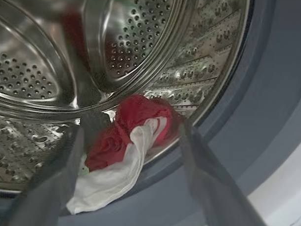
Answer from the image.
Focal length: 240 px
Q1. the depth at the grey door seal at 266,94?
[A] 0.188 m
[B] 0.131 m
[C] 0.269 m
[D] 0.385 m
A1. A

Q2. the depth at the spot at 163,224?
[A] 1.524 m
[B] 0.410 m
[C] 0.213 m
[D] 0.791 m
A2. C

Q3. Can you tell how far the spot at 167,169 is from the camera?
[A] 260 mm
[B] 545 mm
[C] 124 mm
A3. A

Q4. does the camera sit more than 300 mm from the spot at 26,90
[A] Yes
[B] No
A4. A

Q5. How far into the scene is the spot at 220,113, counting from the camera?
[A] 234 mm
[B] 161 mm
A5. A

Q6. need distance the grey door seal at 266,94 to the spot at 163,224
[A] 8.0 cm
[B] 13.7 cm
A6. B

